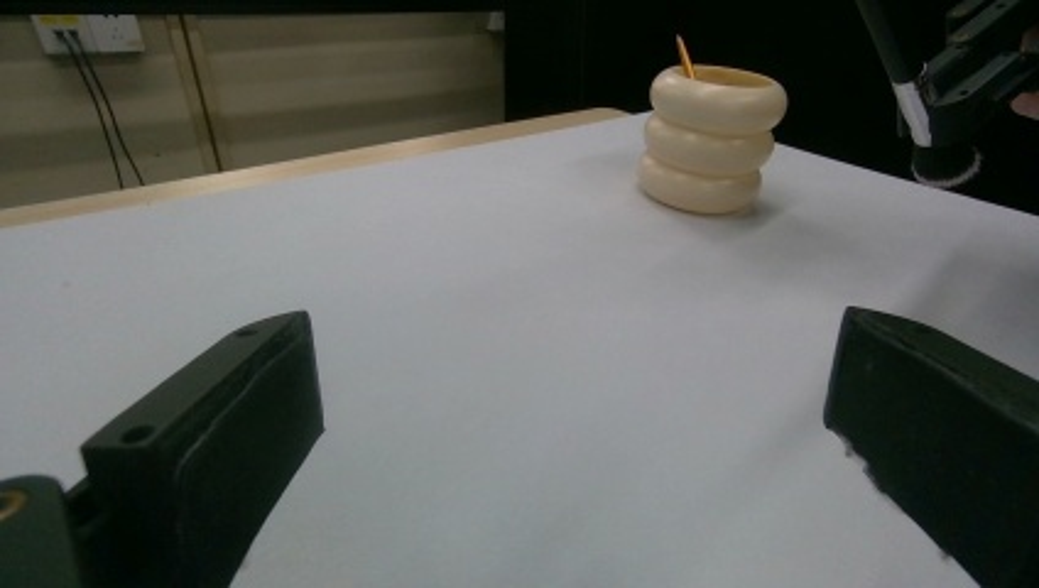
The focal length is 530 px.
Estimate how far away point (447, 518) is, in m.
0.19
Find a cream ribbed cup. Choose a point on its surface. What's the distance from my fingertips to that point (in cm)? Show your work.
Where the fingertips would meet: pixel (564, 329), depth: about 11.4 cm
Cream ribbed cup: pixel (719, 111), depth: about 38.1 cm
Forward = object depth - fingertip depth = 38.1 - 11.4 = 26.7 cm
Right of the fingertips: about 13.4 cm
Down from the fingertips: about -13.9 cm
Straight-line distance = sqrt(forward^2 + right^2 + down^2) = sqrt(26.7^2 + 13.4^2 + (-13.9)^2) = 32.9 cm
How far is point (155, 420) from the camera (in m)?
0.06
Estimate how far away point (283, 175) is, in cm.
49.4
